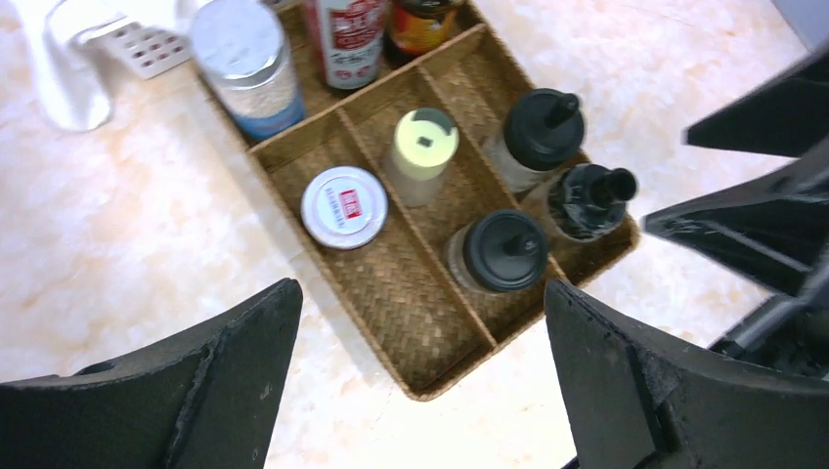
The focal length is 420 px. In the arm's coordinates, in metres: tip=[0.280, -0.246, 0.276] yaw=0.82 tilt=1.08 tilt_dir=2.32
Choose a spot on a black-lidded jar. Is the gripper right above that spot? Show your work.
Black-lidded jar: pixel (496, 248)
Where the gripper would land: (386, 311)
Gap right in the picture: about 0.072 m
Gap up in the picture: about 0.041 m
Picture right, in the arm's axes = (cos(yaw), sin(yaw)) = (cos(0.82), sin(0.82)) = (0.682, 0.731)
Picture up, in the arm's axes = (-sin(yaw), cos(yaw)) = (-0.731, 0.682)
Move = gap right * picture right + gap up * picture up = 0.072 * (0.682, 0.731) + 0.041 * (-0.731, 0.682) = (0.019, 0.081) m
Goal = tip + move = (0.280, -0.246) + (0.019, 0.081) = (0.299, -0.165) m
Length of the move = sqrt(0.019^2 + 0.081^2) = 0.083 m
Lined up (within 0.02 m)? 0.083 >= 0.02, so no
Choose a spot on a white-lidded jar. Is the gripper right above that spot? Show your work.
White-lidded jar: pixel (343, 209)
Where the gripper would land: (386, 311)
Gap right in the picture: about -0.037 m
Gap up in the picture: about 0.071 m
Picture right, in the arm's axes = (cos(yaw), sin(yaw)) = (cos(0.82), sin(0.82)) = (0.682, 0.731)
Picture up, in the arm's axes = (-sin(yaw), cos(yaw)) = (-0.731, 0.682)
Move = gap right * picture right + gap up * picture up = -0.037 * (0.682, 0.731) + 0.071 * (-0.731, 0.682) = (-0.077, 0.021) m
Goal = tip + move = (0.280, -0.246) + (-0.077, 0.021) = (0.203, -0.225) m
Length of the move = sqrt((-0.077)^2 + 0.021^2) = 0.080 m
Lined up (within 0.02 m)? 0.080 >= 0.02, so no
